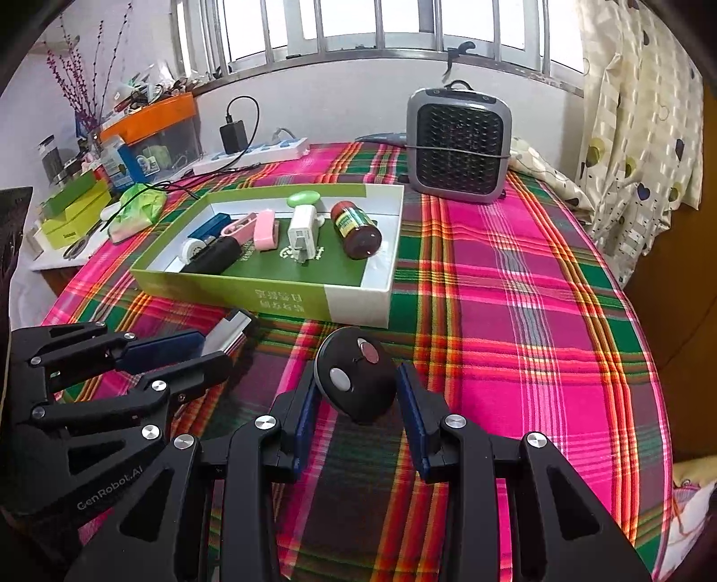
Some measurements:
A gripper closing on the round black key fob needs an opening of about 3.9 centimeters.
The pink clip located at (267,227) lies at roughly 23.6 centimeters from the camera.
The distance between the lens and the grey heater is 23.3 centimeters.
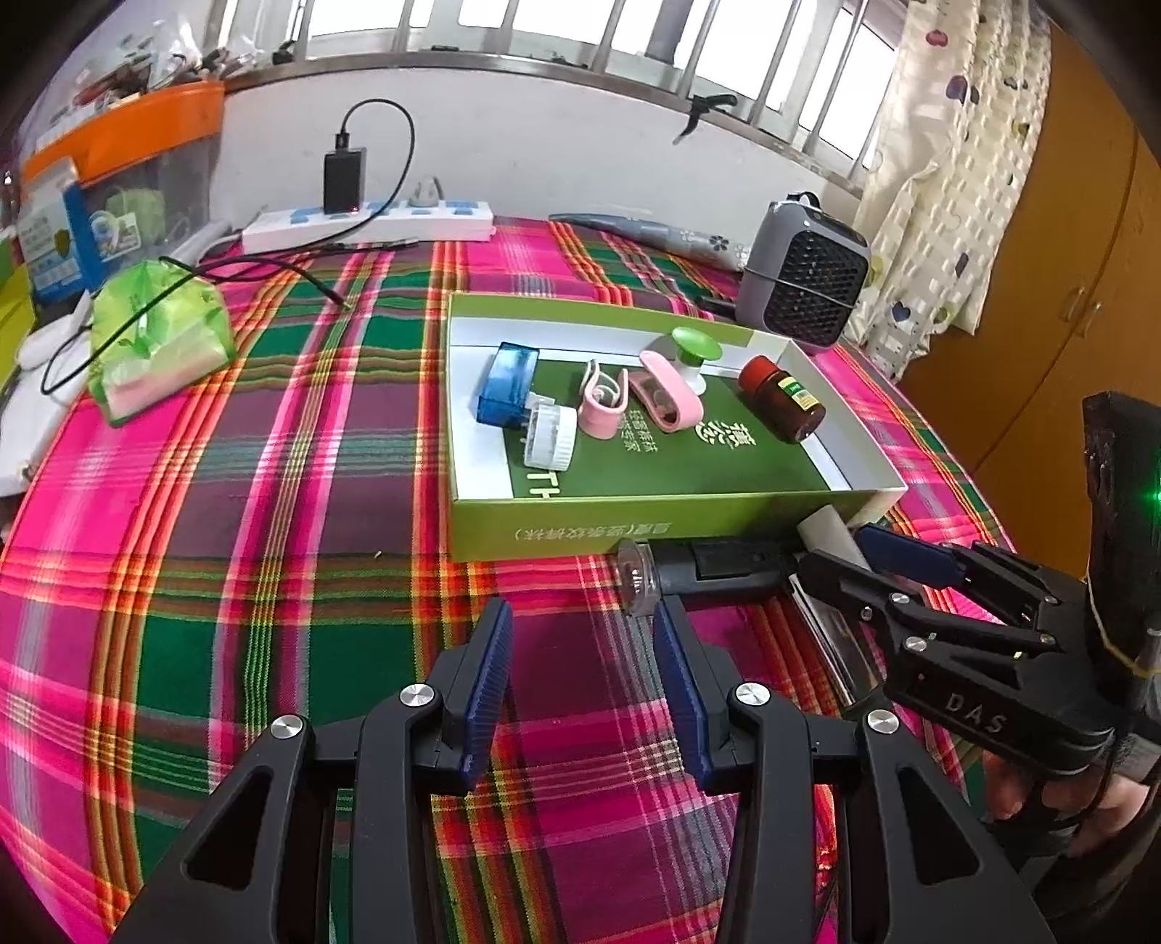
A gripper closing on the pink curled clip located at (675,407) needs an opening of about 2.5 centimeters.
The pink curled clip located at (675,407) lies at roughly 21.9 centimeters from the camera.
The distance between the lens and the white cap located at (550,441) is 17.6 centimeters.
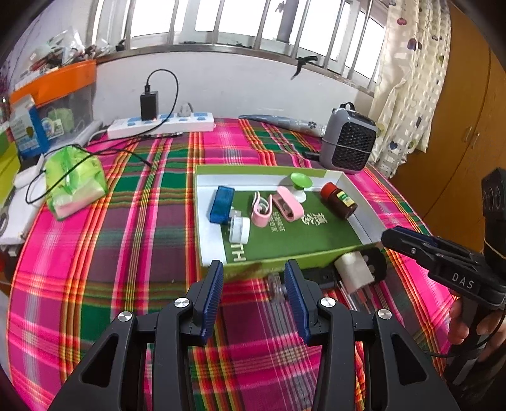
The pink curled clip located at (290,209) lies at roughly 23.1 centimeters from the camera.
